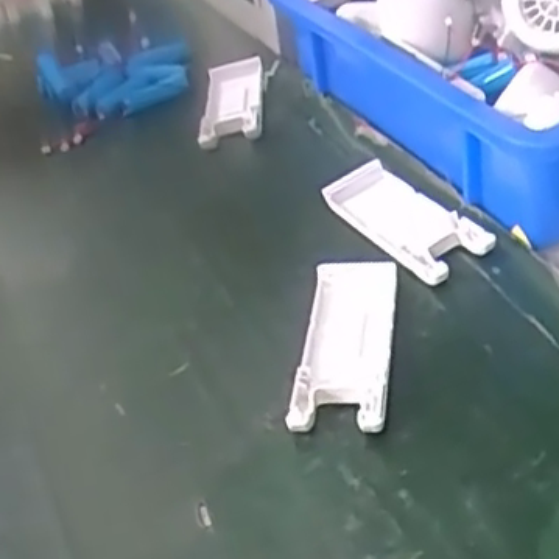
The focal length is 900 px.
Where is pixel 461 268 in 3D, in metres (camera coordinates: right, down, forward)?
(0.090, -0.005, 0.440)

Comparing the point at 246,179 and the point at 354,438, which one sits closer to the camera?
the point at 354,438

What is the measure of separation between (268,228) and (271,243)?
0.017 meters

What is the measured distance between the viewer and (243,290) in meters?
0.465

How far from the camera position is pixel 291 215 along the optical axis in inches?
19.98

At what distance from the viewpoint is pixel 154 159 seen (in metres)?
0.585

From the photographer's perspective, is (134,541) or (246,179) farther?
(246,179)

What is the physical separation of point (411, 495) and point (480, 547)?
0.033m

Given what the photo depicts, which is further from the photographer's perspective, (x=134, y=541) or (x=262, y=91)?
(x=262, y=91)

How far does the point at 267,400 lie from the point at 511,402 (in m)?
0.104

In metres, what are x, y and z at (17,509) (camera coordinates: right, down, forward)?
(-0.104, 0.092, 0.373)

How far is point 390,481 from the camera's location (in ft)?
1.166

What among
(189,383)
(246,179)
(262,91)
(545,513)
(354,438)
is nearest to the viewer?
(545,513)

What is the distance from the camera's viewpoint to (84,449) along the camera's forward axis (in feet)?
1.290

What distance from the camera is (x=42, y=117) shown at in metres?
0.794

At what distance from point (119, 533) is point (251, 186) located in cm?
24.7

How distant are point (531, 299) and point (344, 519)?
14.6 centimetres

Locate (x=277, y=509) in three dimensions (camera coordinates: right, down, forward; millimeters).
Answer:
(0, 88, 353)

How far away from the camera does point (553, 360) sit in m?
0.393

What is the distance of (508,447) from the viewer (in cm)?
35.8

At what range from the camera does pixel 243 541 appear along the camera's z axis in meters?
0.344

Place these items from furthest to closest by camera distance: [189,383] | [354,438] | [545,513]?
1. [189,383]
2. [354,438]
3. [545,513]

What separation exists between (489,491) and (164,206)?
27.6 cm
